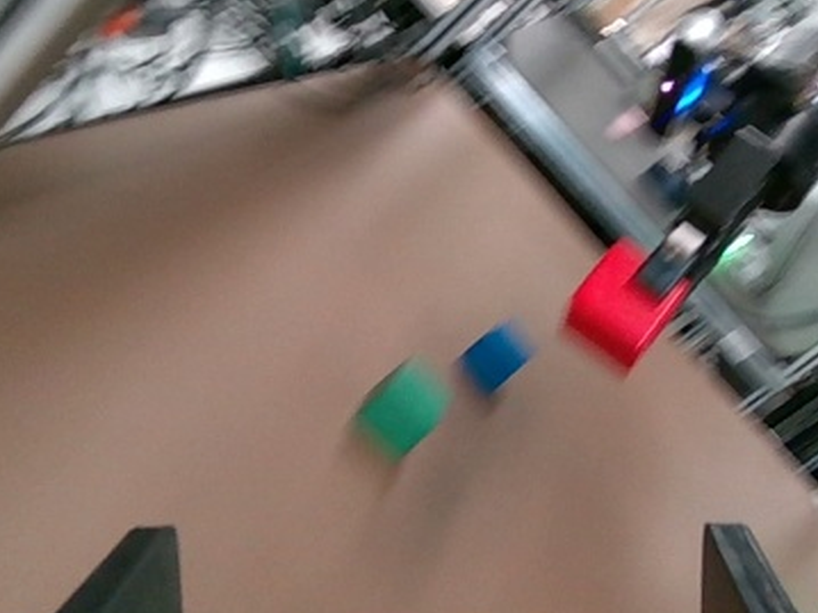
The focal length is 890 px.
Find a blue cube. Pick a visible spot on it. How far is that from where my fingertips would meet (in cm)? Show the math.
Where the fingertips would meet: pixel (443, 544), depth: about 16.4 cm
Blue cube: pixel (500, 354), depth: about 91.6 cm
Ahead = object depth - fingertip depth = 91.6 - 16.4 = 75.2 cm
Right of the fingertips: about 1.1 cm
Down from the fingertips: about 8.7 cm
Total distance = sqrt(ahead^2 + right^2 + down^2) = sqrt(75.2^2 + 1.1^2 + 8.7^2) = 75.7 cm
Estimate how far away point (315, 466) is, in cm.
63.2
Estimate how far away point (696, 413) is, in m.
1.441
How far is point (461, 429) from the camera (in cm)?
82.4
